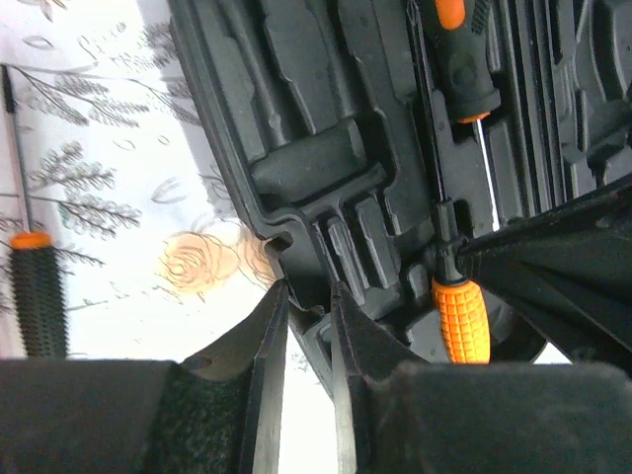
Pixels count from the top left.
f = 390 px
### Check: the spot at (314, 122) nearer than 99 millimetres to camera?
No.

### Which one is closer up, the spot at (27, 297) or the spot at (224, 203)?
The spot at (27, 297).

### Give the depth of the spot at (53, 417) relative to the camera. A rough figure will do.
31 millimetres.

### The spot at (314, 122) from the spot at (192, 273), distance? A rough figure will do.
76 millimetres.

